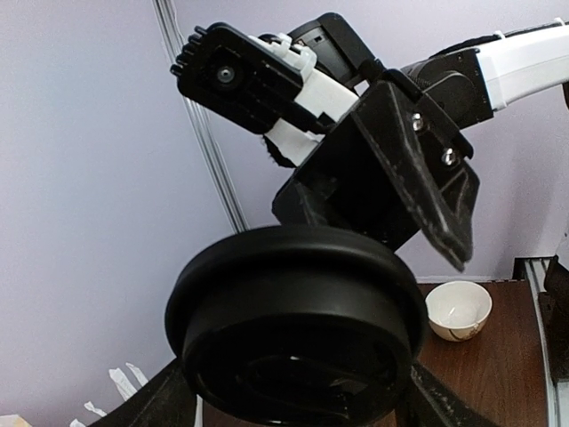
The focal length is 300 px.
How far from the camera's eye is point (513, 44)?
0.168 m

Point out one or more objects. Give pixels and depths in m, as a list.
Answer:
- lid [293,302]: 0.063 m

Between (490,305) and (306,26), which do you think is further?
(490,305)

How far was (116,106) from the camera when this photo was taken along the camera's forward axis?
1.828 ft

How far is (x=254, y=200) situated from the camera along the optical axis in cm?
81.4

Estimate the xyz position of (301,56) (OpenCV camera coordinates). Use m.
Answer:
(0.005, -0.081, 0.131)

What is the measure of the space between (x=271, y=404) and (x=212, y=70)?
12.8cm

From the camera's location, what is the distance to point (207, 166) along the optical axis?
0.787 metres

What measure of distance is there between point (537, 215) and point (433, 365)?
38.0cm

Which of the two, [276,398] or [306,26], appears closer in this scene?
[276,398]

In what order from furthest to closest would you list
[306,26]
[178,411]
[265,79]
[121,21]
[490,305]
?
[121,21]
[490,305]
[306,26]
[265,79]
[178,411]

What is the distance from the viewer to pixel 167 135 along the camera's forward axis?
26.73 inches

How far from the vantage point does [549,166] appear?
43.0 centimetres

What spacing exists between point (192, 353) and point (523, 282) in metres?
0.645

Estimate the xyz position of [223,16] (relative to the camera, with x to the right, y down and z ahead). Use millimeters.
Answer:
(-165, -494, 590)

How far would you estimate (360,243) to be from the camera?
72 mm

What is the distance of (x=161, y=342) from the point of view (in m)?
0.604

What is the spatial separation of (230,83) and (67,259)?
537mm
